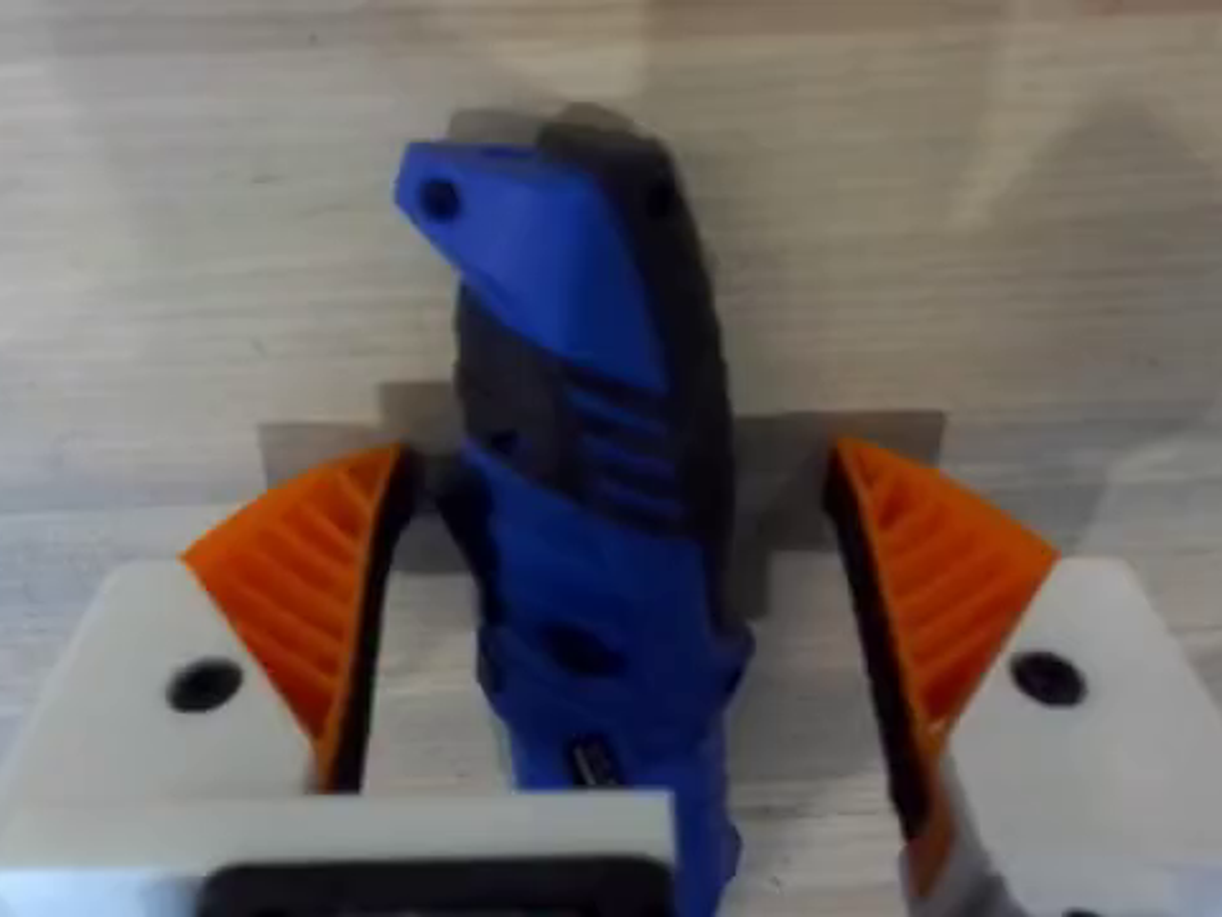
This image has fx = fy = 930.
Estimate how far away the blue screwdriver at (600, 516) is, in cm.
19.1
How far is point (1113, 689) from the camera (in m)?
0.118
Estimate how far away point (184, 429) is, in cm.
18.6
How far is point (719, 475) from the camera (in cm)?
18.4
